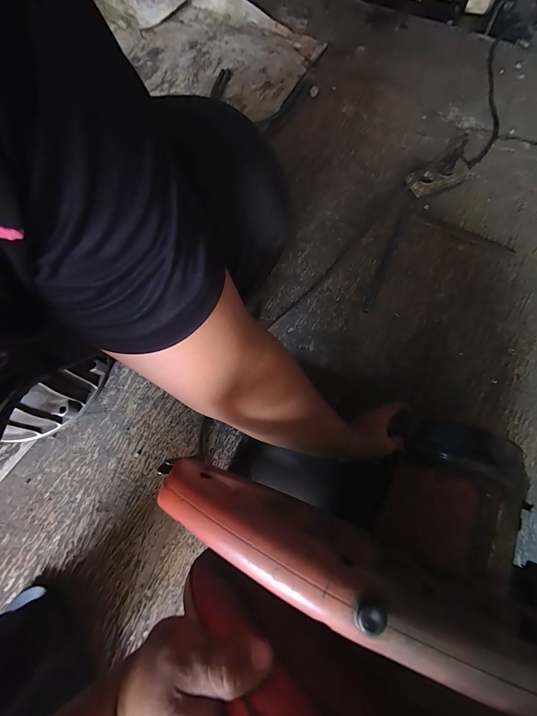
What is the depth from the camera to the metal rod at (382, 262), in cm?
65.8
